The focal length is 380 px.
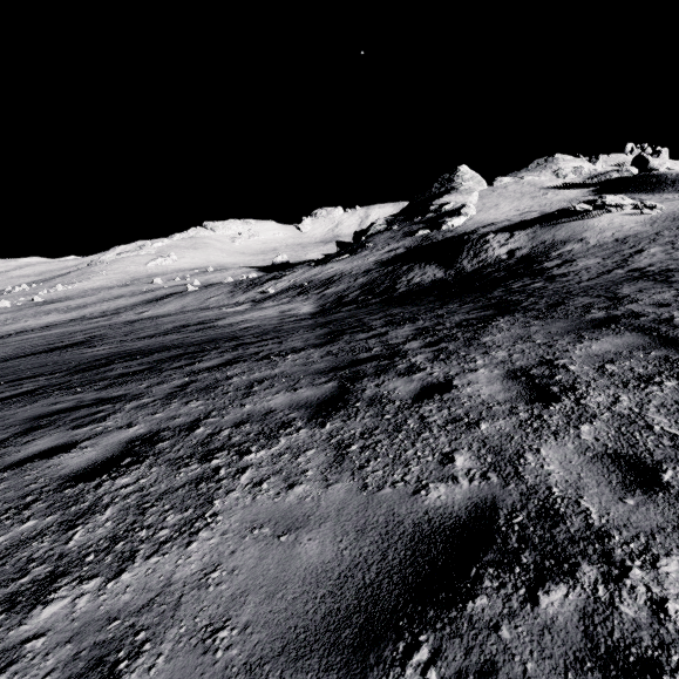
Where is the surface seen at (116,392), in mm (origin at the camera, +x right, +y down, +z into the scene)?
(-3725, 871, 6408)

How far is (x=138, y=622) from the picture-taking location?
5.91ft

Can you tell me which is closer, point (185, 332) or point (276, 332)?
point (276, 332)

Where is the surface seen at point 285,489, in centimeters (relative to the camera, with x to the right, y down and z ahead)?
(-38, 105, 269)

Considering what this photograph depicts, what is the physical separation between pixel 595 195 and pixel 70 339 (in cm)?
6657

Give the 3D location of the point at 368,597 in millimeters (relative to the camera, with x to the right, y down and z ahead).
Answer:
(134, 1160, 1727)

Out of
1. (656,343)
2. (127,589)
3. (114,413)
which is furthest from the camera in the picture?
(114,413)

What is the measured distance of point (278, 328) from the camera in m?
13.7

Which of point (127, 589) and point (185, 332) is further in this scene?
point (185, 332)

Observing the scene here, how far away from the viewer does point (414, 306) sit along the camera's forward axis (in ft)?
45.5

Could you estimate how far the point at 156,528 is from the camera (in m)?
2.48

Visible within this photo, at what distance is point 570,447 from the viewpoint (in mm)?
2631

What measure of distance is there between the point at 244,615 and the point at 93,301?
3124 inches

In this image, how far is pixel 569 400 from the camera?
3348 millimetres

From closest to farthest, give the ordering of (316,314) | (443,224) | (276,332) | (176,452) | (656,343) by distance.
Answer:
(176,452) < (656,343) < (276,332) < (316,314) < (443,224)

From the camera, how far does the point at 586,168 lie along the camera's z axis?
231 ft

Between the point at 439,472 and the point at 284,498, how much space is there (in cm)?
107

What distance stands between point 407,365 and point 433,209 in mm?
65152

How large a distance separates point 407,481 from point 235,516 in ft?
3.77

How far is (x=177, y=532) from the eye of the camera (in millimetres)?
2400

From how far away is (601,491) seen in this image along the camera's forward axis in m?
2.15

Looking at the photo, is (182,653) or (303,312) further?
(303,312)

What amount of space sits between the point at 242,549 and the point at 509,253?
27421mm
